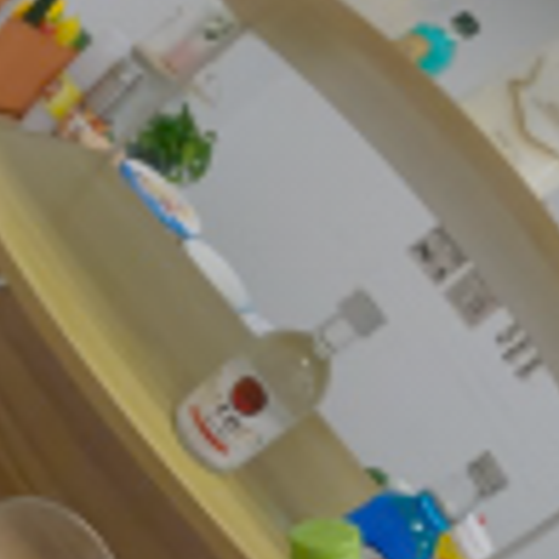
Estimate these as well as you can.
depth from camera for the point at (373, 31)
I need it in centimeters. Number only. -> 16.1
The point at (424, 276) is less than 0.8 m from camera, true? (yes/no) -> no
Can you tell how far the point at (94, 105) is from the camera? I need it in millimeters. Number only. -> 668
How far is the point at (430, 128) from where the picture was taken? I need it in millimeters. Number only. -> 167
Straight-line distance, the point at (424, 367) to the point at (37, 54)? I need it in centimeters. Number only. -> 174.5
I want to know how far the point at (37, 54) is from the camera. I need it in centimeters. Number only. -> 63.0
